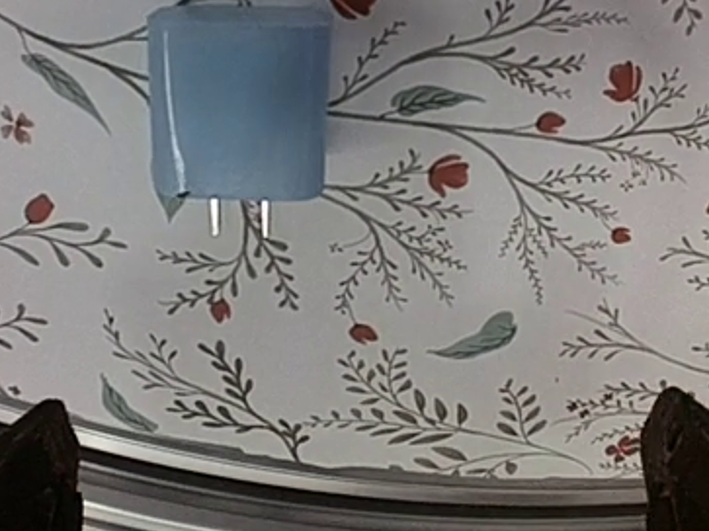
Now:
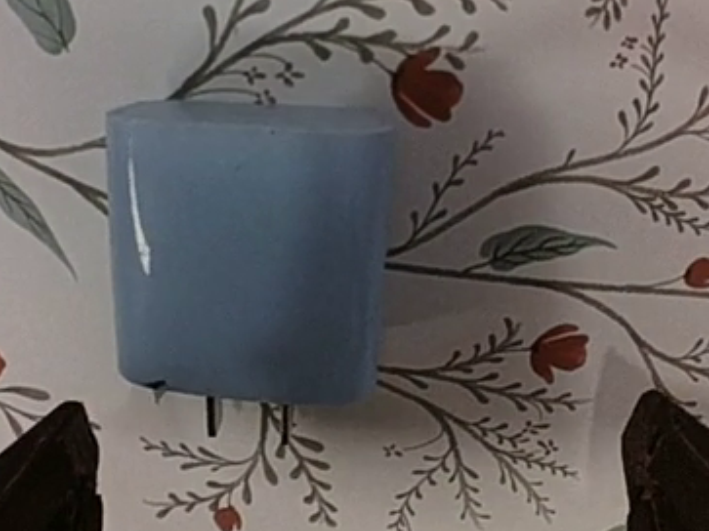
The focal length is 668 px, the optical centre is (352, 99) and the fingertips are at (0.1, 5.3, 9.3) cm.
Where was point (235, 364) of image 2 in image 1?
[234, 179]
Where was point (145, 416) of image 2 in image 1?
[159, 233]
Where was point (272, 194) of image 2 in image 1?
[257, 66]
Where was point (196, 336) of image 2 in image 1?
[209, 161]
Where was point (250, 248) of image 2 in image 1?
[244, 101]
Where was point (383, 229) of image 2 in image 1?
[326, 87]
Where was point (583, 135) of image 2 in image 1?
[460, 25]
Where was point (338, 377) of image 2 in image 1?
[302, 183]
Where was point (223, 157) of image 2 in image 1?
[227, 44]
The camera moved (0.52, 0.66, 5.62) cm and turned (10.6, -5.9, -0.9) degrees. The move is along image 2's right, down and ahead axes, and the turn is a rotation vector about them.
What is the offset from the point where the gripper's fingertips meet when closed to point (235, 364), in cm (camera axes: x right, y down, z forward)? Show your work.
Same point in image 1: (234, 179)
Lens distortion: too large to triangulate
Estimated depth ≈ 9.1 cm
Right of the camera ≈ -1.7 cm
Down from the camera ≈ 3.8 cm
Offset = (right, down, depth) - fingertips = (-1.7, 3.8, 9.1) - (0.1, 5.3, 9.3) = (-1.8, -1.5, -0.2) cm
Between the fingers? maybe
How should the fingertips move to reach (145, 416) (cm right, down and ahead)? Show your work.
Same point in image 1: (159, 233)
Lens distortion: too large to triangulate
Estimated depth ≈ 12.0 cm
Right of the camera ≈ -4.2 cm
Down from the camera ≈ 6.4 cm
Offset = (right, down, depth) - fingertips = (-4.2, 6.4, 12.0) - (0.1, 5.3, 9.3) = (-4.3, 1.1, 2.7) cm
Between the fingers? no
